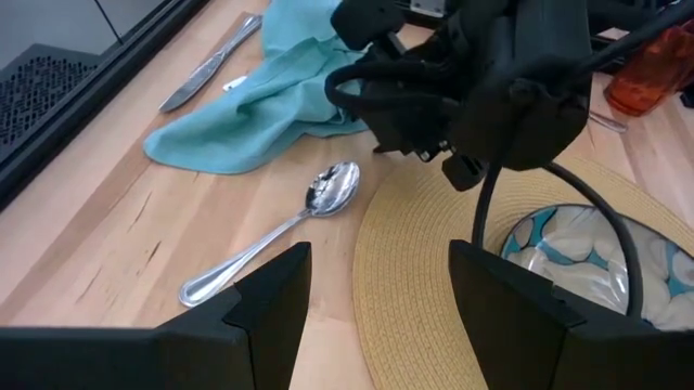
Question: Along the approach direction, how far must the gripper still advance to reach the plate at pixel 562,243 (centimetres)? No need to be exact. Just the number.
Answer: 19

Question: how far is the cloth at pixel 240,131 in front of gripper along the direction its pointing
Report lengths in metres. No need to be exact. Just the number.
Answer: 0.25

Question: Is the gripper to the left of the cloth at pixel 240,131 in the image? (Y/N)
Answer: N

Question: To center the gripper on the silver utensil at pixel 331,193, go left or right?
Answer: left

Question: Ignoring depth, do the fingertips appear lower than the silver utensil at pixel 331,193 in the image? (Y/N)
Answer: Y

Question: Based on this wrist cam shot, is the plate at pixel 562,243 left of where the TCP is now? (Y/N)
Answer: N

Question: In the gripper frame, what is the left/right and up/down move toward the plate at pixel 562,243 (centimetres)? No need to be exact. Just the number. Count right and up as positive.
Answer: [18, -9]

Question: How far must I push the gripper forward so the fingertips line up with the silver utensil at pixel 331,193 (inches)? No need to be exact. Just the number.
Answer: 8

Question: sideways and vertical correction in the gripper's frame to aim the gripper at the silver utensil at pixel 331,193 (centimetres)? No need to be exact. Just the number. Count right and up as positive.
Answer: [-3, -5]

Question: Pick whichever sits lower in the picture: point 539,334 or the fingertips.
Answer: point 539,334

